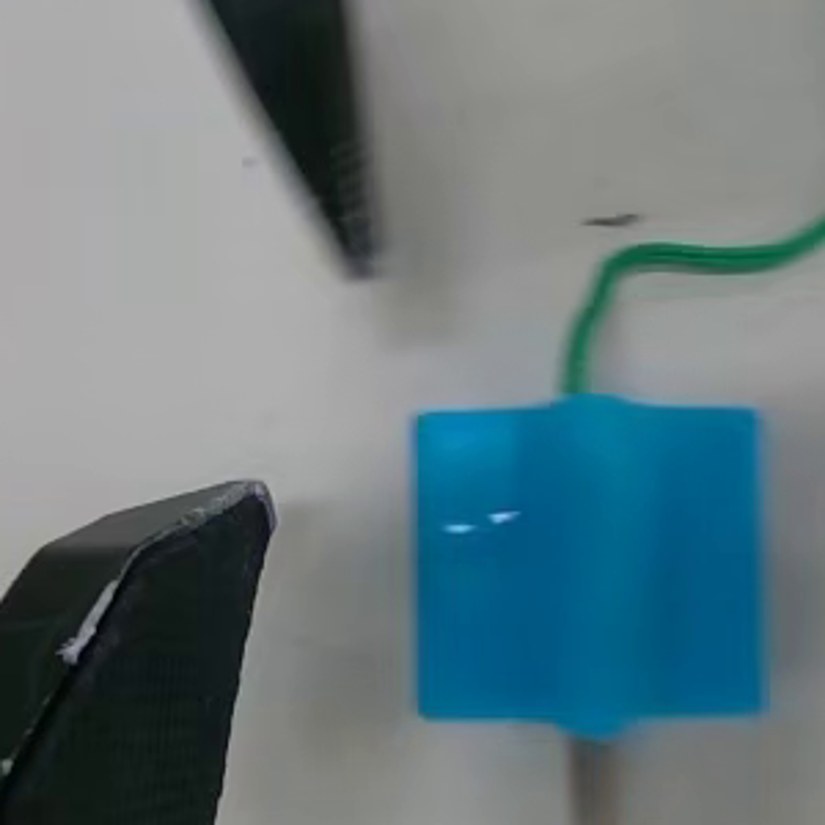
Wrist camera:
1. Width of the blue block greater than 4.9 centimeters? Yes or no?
no
